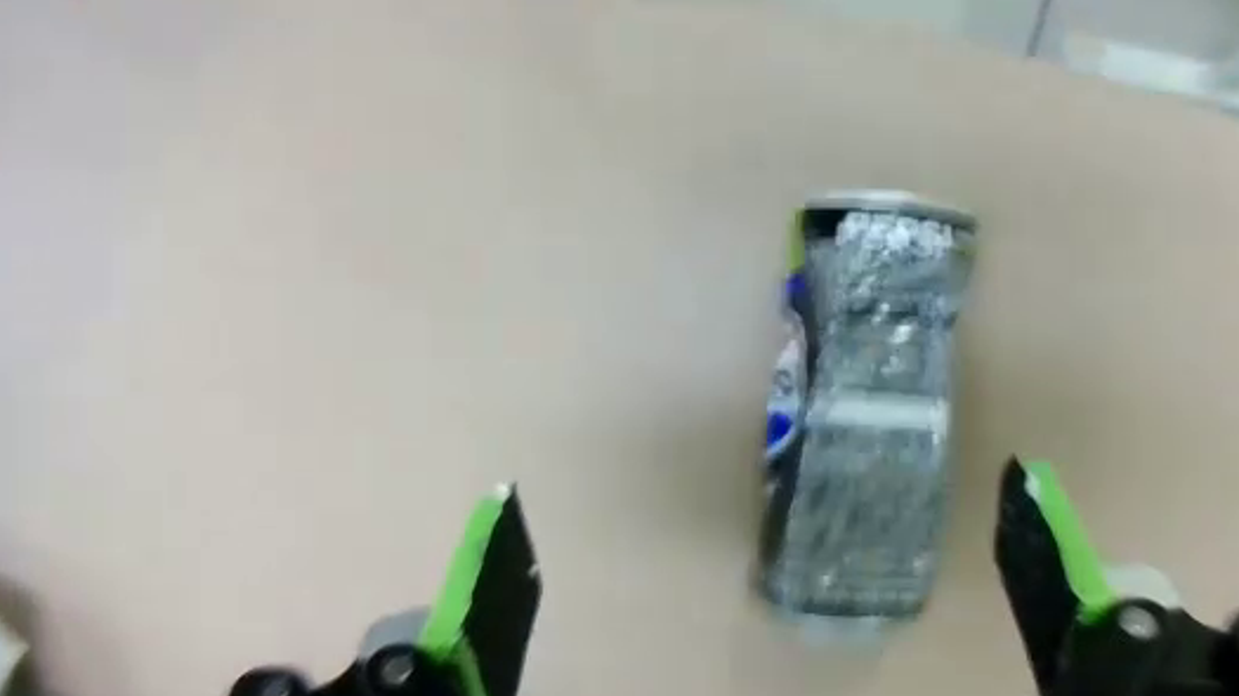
The estimated length of the can is 0.107m.
